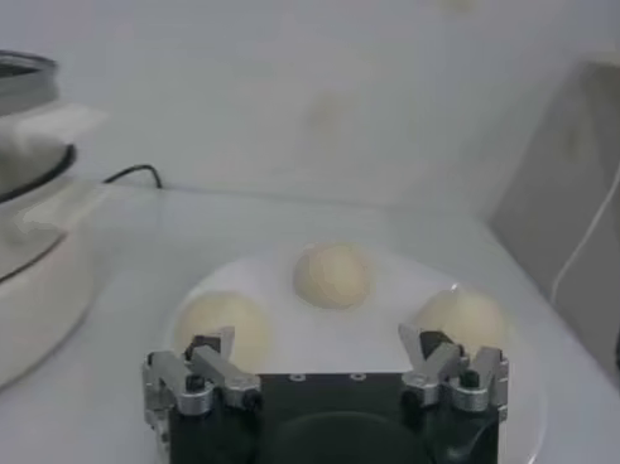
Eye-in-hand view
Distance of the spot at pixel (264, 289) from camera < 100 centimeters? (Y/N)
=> Y
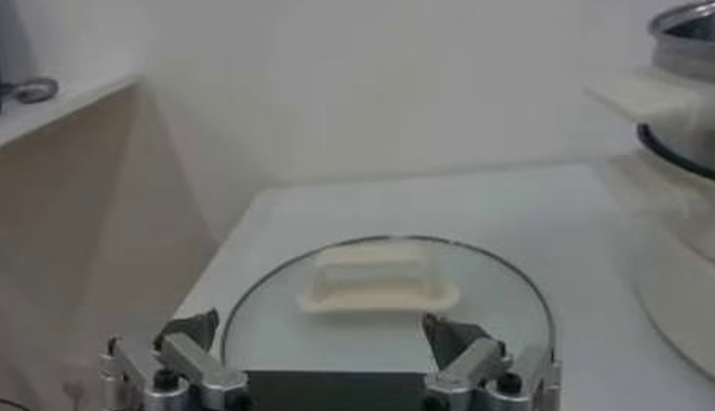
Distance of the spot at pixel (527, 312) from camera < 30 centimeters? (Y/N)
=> N
